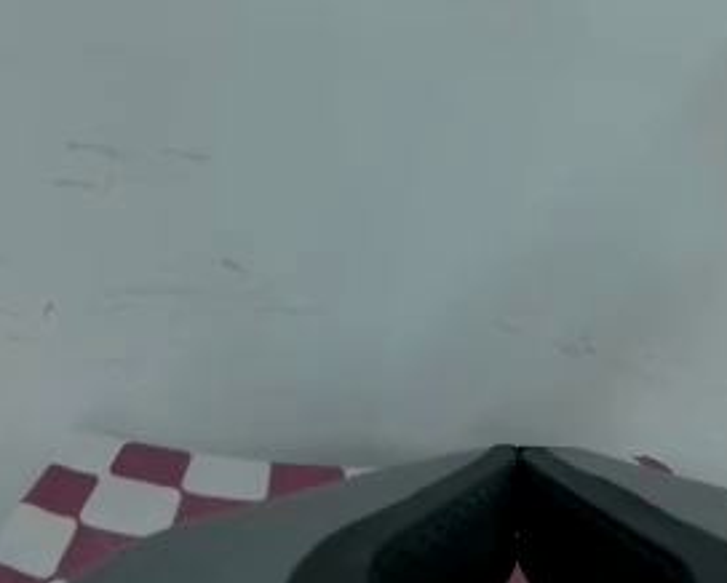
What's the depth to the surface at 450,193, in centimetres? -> 77.9 cm
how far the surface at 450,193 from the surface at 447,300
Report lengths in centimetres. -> 21.6 cm
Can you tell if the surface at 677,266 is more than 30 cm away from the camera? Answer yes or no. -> Yes
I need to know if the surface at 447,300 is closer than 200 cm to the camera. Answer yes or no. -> Yes
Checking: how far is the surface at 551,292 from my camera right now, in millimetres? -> 656 mm
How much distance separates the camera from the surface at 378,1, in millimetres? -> 586 mm
